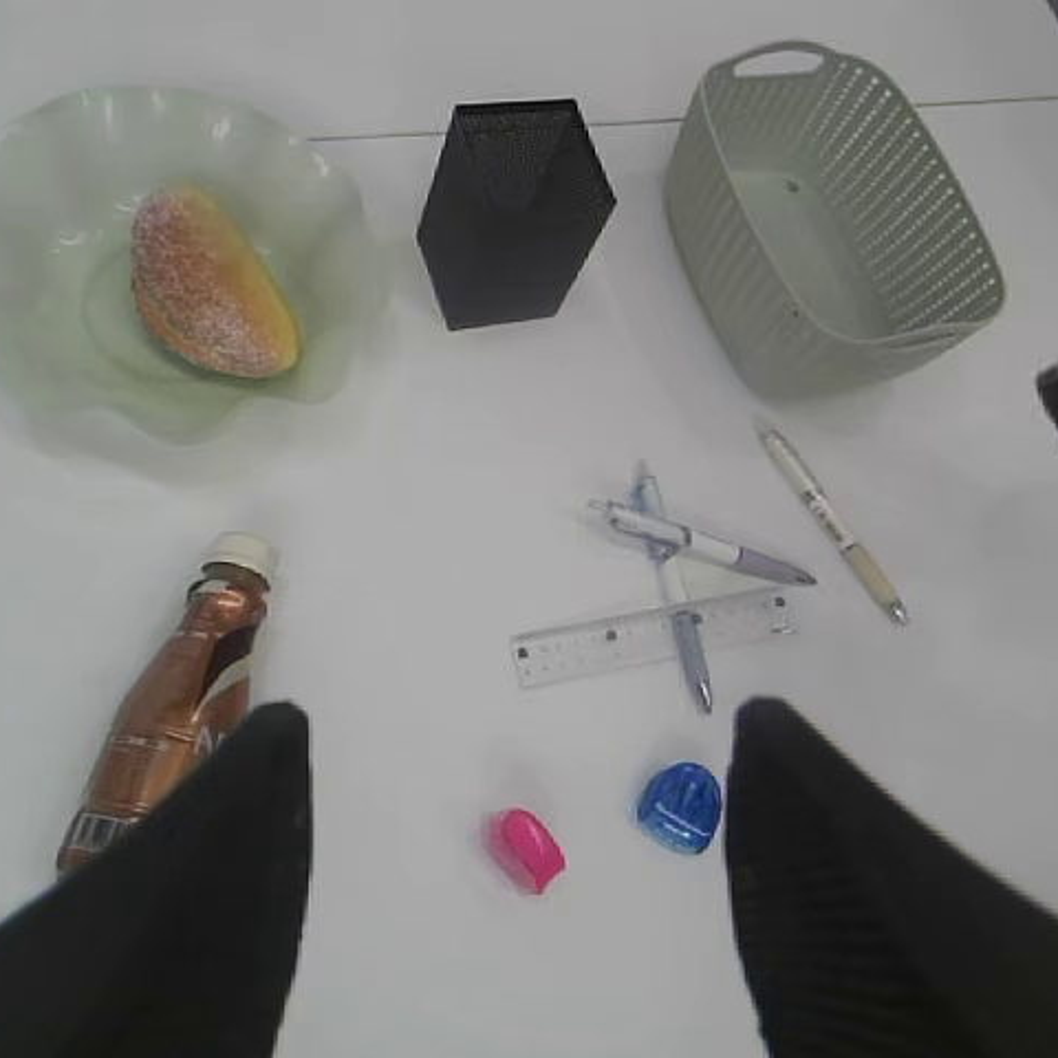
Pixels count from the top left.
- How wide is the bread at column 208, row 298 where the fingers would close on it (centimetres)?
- 6.6 centimetres
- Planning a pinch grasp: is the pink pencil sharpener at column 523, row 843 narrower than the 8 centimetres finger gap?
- yep
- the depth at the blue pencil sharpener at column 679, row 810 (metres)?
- 0.541 metres
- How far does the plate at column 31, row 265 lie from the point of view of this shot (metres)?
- 0.571 metres
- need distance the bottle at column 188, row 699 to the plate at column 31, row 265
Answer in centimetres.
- 25.9 centimetres
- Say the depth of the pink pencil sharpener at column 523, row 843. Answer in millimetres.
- 496 millimetres
